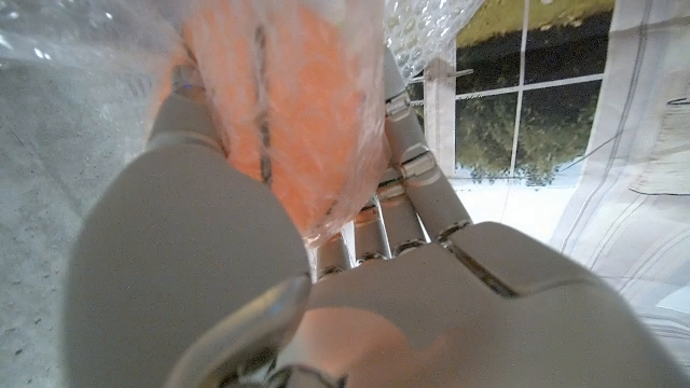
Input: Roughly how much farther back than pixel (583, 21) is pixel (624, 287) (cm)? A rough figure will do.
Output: 16 cm
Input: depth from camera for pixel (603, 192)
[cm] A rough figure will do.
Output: 32 cm
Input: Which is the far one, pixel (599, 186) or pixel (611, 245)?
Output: Pixel (611, 245)
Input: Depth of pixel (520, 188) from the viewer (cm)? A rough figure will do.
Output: 35 cm
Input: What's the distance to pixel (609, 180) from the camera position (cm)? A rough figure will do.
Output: 31 cm
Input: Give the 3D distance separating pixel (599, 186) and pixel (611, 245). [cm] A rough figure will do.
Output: 13 cm
